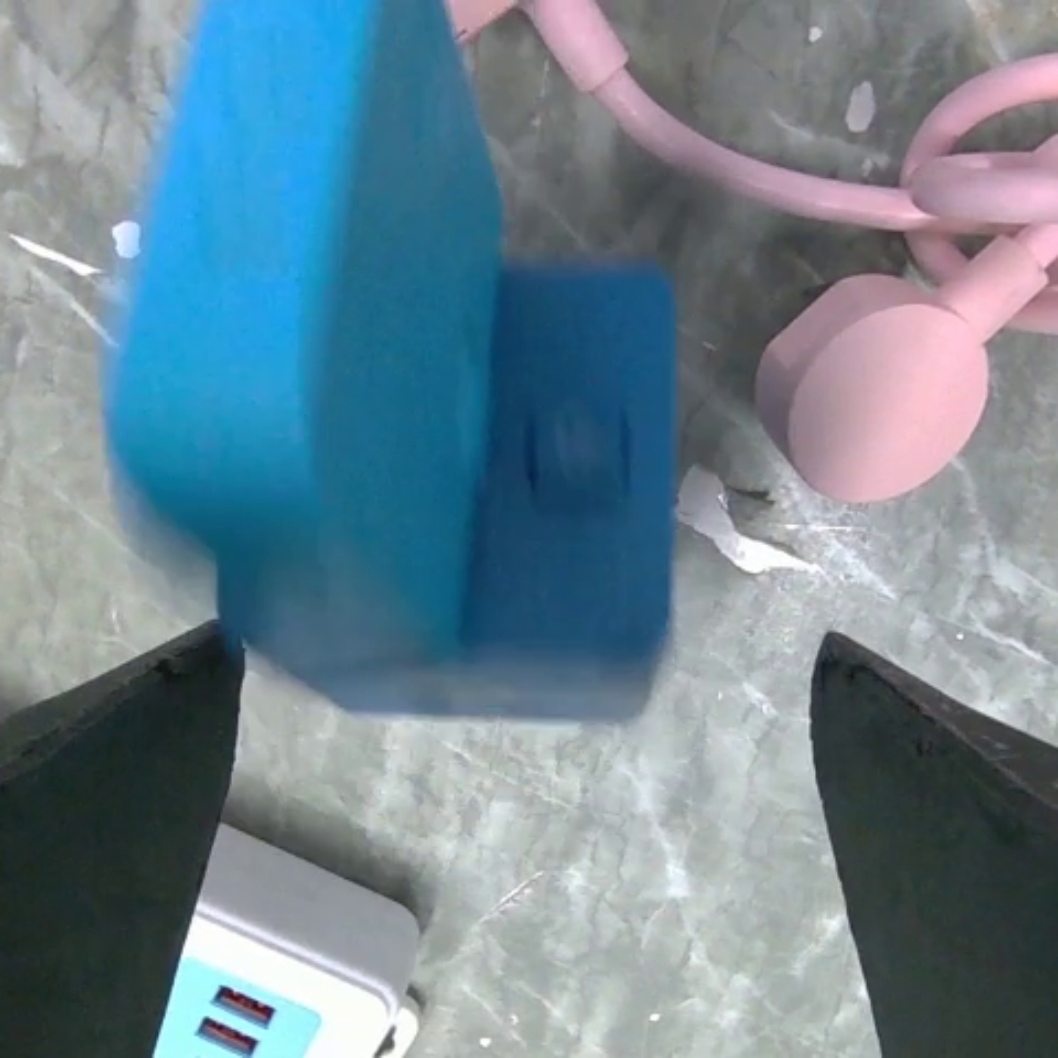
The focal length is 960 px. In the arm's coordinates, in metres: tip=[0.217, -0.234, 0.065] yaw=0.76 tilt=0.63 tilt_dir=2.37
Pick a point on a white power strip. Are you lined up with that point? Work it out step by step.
White power strip: pixel (292, 979)
Spot straight below the gripper: (547, 549)
Error right in the picture ≈ -0.054 m
Error up in the picture ≈ -0.091 m
Picture right, in the arm's axes = (cos(yaw), sin(yaw)) = (cos(0.76), sin(0.76)) = (0.725, 0.689)
Picture up, in the arm's axes = (-sin(yaw), cos(yaw)) = (-0.689, 0.725)
Move = error right * picture right + error up * picture up = -0.054 * (0.725, 0.689) + (-0.091) * (-0.689, 0.725) = (0.024, -0.103) m
Target = tip + move = (0.217, -0.234) + (0.024, -0.103) = (0.241, -0.337) m
Length of the move = sqrt(0.024^2 + (-0.103)^2) = 0.106 m
Lined up (within 0.02 m)? 0.106 >= 0.02, so no
